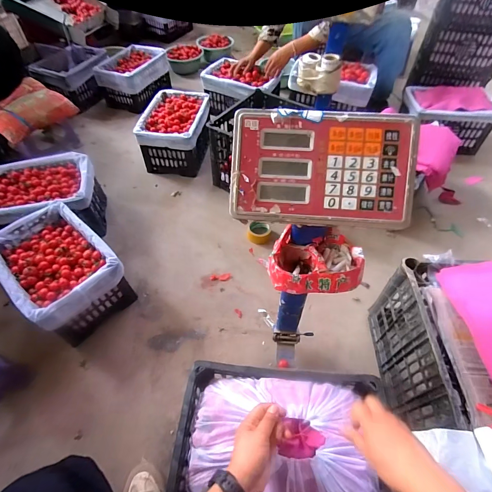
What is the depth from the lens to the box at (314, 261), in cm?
50.8
